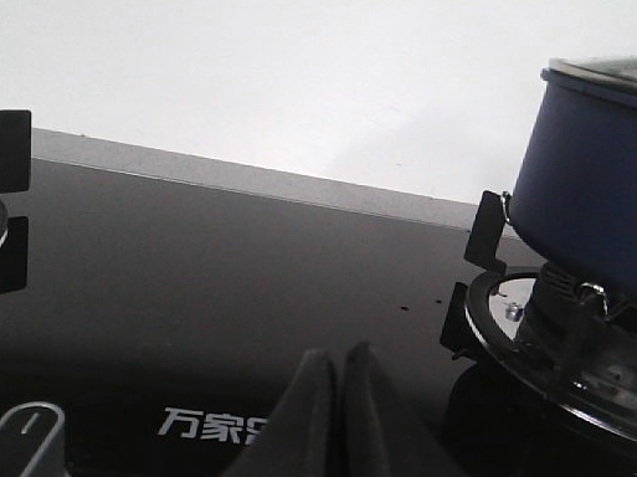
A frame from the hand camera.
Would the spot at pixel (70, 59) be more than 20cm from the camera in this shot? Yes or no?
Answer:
yes
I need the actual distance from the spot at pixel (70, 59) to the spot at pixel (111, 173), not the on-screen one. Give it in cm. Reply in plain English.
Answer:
The vector from the spot at pixel (70, 59) to the spot at pixel (111, 173) has a length of 12.7cm.
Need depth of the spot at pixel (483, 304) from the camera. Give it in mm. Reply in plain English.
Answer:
Seen from the camera, the spot at pixel (483, 304) lies at a depth of 351mm.
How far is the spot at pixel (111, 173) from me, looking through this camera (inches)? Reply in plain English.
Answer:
The distance from the camera to the spot at pixel (111, 173) is 18.9in.
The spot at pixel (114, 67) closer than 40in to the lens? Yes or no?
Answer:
yes
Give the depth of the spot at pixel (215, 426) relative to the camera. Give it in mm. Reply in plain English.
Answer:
From the lens, the spot at pixel (215, 426) is about 242mm away.
